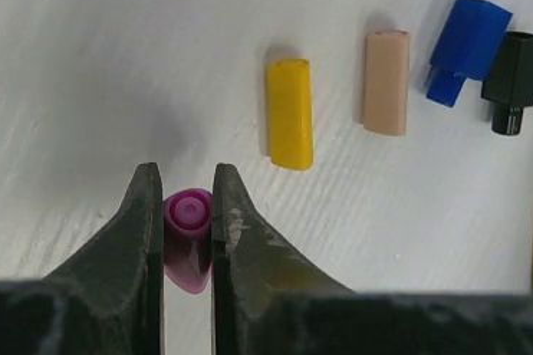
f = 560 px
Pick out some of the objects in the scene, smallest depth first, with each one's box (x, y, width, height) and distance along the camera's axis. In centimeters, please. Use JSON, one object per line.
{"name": "yellow marker cap", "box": [267, 59, 46, 111], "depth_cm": 15.5}
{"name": "beige marker cap", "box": [362, 30, 47, 107], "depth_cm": 16.4}

